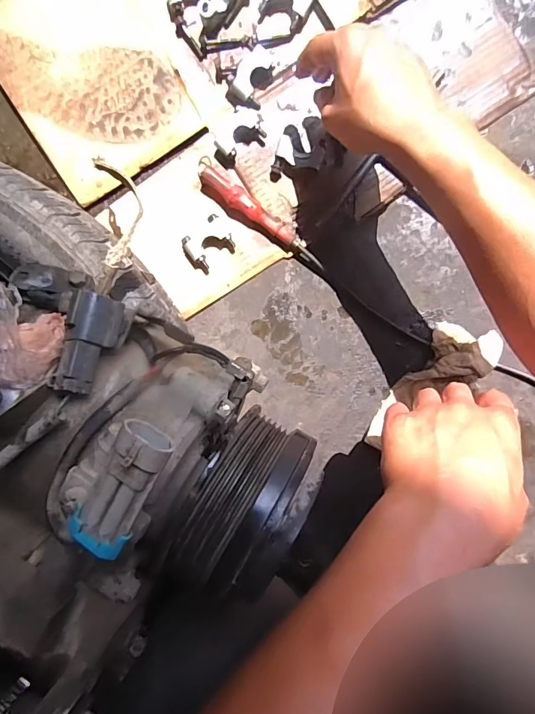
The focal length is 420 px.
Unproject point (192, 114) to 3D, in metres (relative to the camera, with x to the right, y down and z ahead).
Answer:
(-0.078, -0.253, 0.440)

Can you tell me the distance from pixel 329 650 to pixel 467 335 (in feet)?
1.103

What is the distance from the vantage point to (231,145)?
1.414ft

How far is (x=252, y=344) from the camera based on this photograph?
463 millimetres

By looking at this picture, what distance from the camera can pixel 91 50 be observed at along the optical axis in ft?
1.422

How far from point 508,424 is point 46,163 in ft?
1.637

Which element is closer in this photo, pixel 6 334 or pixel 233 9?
pixel 6 334

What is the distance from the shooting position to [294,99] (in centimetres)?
44.0

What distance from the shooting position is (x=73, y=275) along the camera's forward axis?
21.2 cm

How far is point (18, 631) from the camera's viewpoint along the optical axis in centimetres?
18.9

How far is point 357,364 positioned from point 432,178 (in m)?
0.215

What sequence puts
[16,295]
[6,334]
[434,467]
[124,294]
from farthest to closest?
[124,294], [434,467], [16,295], [6,334]

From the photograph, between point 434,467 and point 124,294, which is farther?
point 124,294

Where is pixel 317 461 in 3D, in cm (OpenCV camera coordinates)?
(5.6, 11.6, 47.0)

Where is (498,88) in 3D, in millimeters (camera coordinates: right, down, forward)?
(238, -276, 435)

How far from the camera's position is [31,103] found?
0.436 m

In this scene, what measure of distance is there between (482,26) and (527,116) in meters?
0.102

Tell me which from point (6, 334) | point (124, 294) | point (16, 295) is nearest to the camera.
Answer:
point (6, 334)

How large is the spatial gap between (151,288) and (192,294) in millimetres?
95

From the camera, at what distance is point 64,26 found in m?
0.431

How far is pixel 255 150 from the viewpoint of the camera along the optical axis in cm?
44.3

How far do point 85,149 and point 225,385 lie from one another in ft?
1.225

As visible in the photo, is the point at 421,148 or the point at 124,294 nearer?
the point at 421,148
